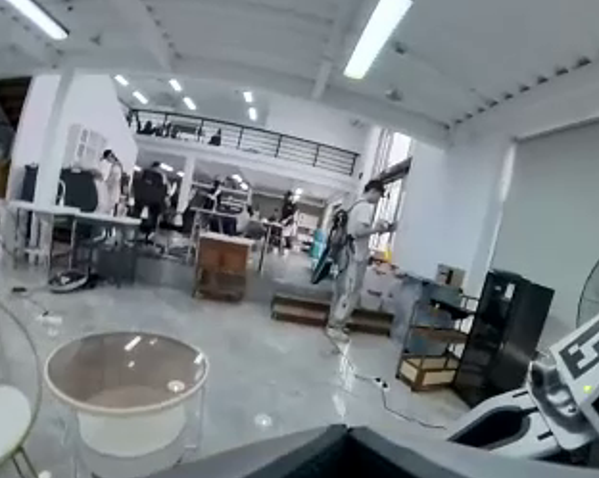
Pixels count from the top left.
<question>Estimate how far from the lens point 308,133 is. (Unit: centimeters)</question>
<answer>565.9 centimeters</answer>
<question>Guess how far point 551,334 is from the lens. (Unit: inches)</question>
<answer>67.8 inches</answer>
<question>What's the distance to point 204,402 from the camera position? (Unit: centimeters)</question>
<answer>147.6 centimeters</answer>
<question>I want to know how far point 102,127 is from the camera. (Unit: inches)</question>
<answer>203.1 inches</answer>
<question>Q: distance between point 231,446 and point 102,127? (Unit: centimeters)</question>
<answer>619.3 centimeters</answer>
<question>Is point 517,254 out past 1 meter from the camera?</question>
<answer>yep</answer>
